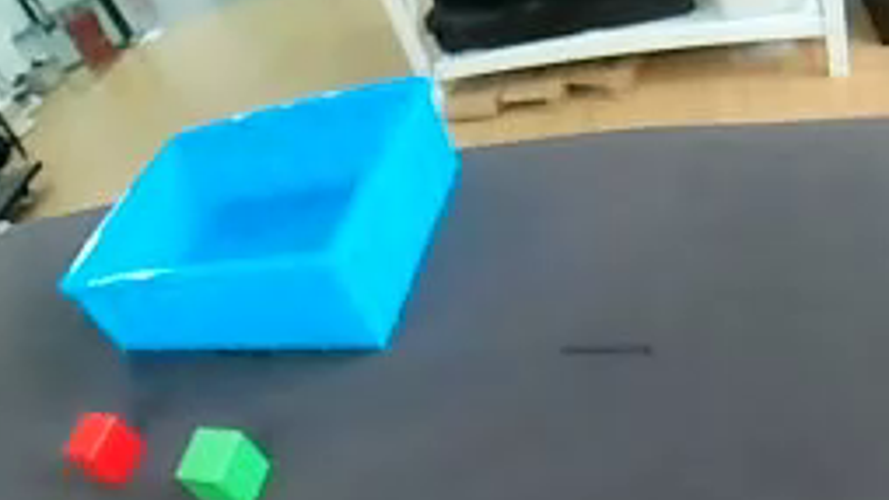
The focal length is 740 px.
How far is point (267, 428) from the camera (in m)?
0.398
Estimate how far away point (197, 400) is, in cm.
43.7
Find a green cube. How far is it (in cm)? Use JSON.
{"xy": [218, 473], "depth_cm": 34.8}
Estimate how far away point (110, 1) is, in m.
3.625
